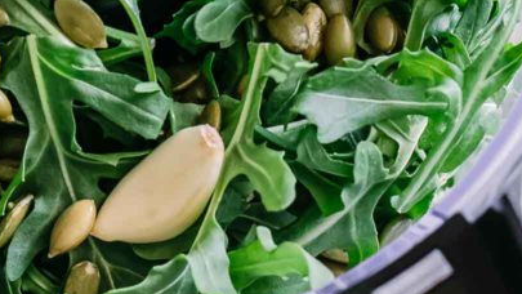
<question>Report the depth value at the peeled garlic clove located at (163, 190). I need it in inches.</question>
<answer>17.2 in</answer>
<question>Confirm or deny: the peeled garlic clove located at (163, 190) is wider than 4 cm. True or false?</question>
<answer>false</answer>
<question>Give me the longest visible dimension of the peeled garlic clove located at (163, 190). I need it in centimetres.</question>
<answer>3.2 cm</answer>
